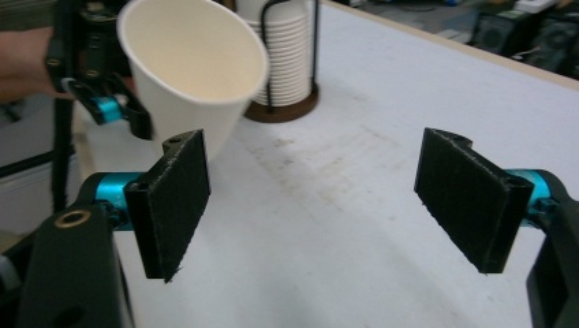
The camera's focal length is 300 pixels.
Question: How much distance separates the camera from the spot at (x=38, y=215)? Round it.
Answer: 119 cm

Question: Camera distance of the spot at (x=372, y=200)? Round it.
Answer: 25 cm

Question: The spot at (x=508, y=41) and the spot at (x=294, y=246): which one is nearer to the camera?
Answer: the spot at (x=294, y=246)

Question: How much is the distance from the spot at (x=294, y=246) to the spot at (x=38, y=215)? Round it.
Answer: 141 cm

